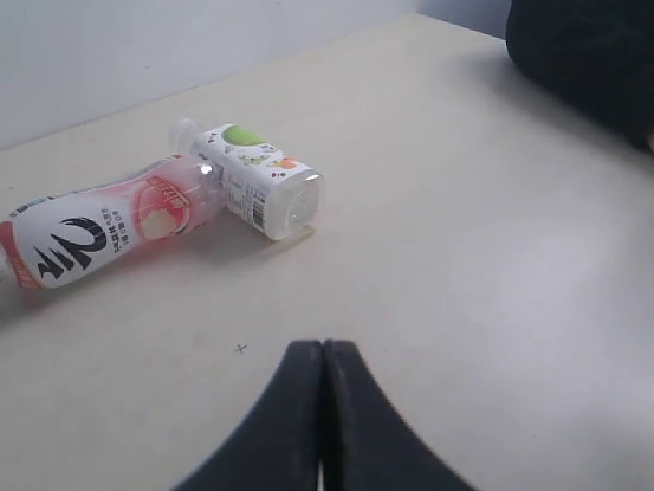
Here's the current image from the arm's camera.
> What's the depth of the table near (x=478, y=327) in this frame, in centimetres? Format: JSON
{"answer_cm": 44.5}
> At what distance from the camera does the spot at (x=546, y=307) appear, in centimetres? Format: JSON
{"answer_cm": 46.4}
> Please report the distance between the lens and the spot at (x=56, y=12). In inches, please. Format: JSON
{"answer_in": 22.8}
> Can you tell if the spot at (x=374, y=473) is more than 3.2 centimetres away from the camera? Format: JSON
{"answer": true}
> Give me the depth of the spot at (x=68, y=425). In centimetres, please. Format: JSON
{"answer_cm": 36.8}
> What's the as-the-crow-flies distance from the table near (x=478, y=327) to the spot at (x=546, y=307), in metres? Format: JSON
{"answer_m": 0.063}
